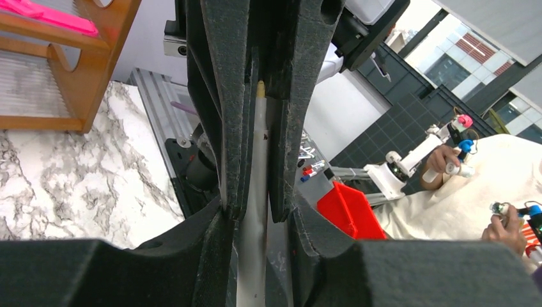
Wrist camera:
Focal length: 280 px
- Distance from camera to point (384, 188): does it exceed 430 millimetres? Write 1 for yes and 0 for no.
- 1
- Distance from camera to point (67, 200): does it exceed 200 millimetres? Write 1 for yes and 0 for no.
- 1
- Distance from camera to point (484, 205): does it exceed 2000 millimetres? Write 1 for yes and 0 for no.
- 0
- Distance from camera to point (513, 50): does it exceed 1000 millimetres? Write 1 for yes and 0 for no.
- 1
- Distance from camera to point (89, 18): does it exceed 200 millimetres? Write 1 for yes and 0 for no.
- 1
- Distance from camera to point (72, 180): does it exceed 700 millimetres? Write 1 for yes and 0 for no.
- 0
